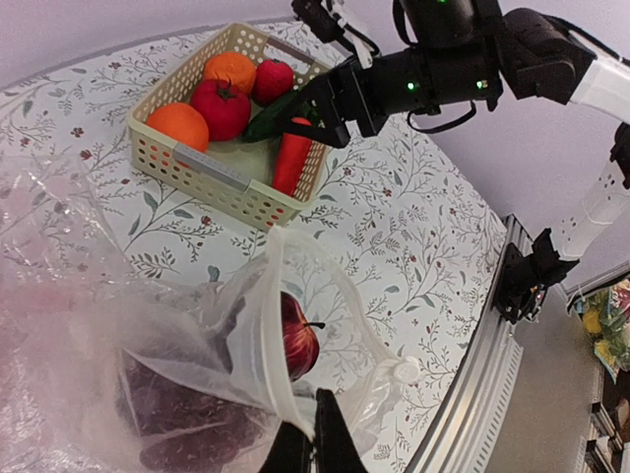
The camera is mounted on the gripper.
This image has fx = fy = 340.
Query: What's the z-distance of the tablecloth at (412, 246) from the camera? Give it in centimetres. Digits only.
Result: 49.5
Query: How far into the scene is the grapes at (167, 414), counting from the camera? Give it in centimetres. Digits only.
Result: 23.9
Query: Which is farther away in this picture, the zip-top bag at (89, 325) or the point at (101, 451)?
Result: zip-top bag at (89, 325)
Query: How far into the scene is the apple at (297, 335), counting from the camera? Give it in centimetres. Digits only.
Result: 21.6
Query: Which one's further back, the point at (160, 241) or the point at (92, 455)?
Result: point at (160, 241)
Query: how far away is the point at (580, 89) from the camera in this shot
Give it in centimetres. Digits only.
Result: 20.3
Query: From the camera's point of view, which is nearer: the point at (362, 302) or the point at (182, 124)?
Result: point at (182, 124)
